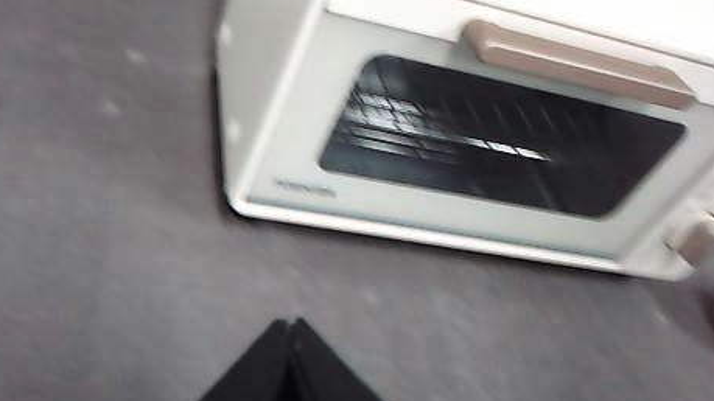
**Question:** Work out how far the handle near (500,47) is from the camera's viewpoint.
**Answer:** 34.9cm

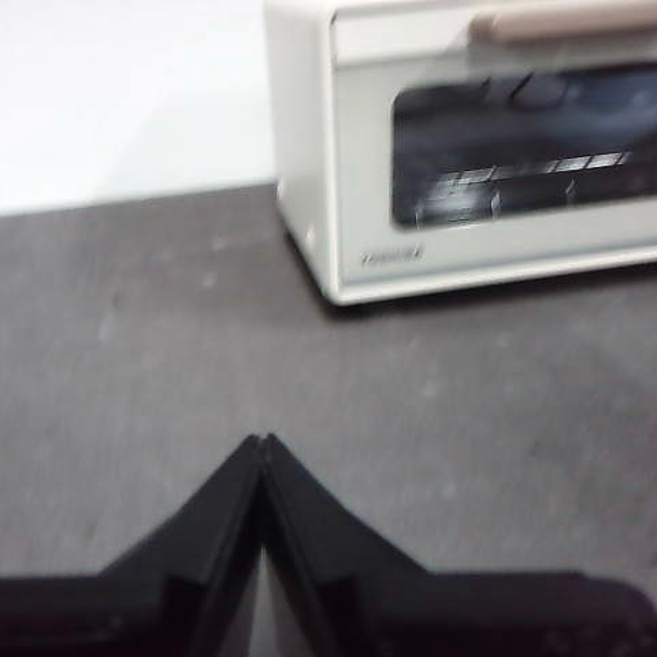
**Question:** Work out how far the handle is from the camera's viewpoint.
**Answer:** 31.7cm

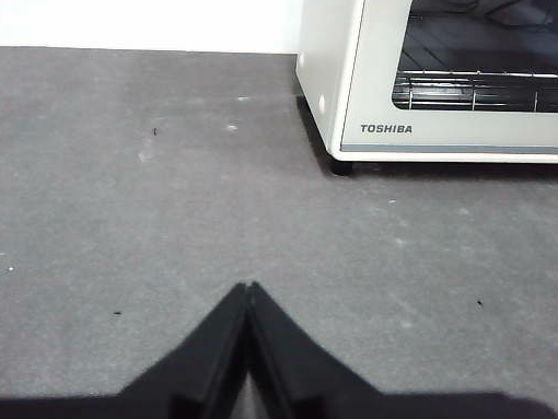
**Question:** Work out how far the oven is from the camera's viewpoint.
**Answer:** 34.3cm

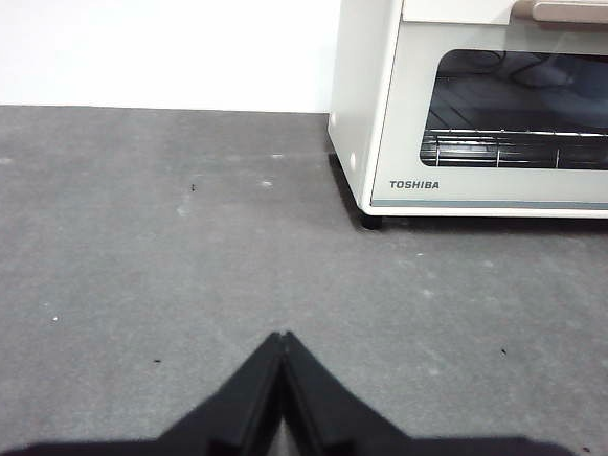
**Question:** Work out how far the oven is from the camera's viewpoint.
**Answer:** 35.1cm

